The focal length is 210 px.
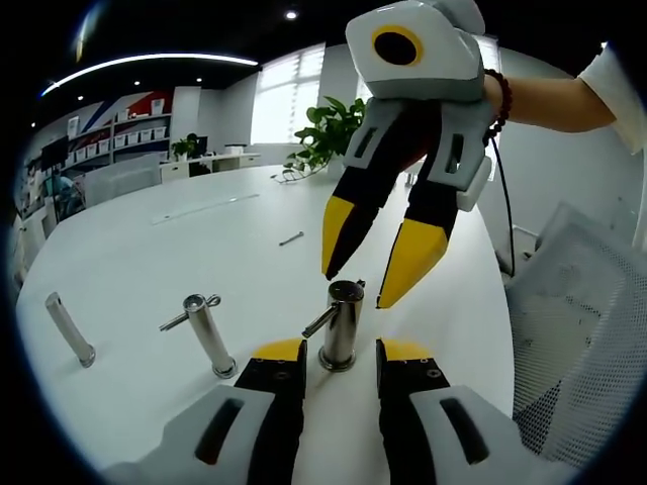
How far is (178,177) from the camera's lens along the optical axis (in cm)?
203.5

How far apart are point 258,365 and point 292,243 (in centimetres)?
23.4

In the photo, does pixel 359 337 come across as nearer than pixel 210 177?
Yes

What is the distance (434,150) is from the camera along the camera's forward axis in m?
0.101

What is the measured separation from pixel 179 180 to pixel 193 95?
4896 mm

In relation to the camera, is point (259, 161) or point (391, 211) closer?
point (391, 211)

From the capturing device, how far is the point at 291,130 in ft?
10.088

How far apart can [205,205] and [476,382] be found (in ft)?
1.836

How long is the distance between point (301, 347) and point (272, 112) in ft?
13.553

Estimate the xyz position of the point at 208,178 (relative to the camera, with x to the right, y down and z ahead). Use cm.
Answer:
(-56.2, -29.8, 77.5)

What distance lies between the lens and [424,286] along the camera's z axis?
9.20 inches

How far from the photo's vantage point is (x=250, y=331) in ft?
0.495

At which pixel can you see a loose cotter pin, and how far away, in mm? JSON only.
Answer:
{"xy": [291, 238], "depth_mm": 306}

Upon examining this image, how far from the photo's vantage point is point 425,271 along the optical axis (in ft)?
0.320

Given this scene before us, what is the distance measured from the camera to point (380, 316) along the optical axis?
7.27 inches

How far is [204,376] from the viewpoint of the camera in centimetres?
10.5

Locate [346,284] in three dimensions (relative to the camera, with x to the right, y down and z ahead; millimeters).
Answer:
(4, 19, 109)

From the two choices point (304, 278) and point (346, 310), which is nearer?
point (346, 310)

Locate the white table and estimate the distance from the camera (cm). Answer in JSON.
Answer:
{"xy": [202, 243], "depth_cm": 27.0}
